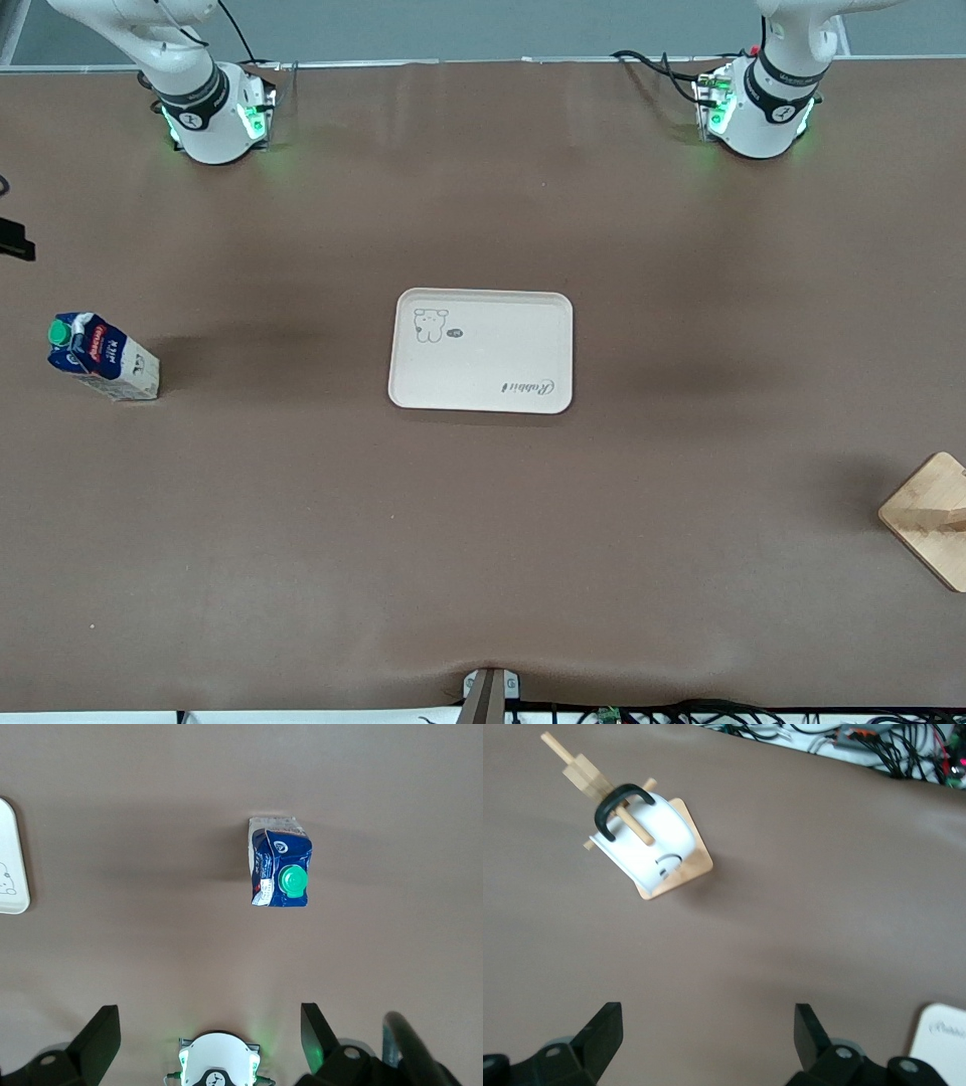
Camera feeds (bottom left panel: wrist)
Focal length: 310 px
Getting the TCP in line with the blue-and-white milk at pixel (280,864) takes 7 cm right and 7 cm up.
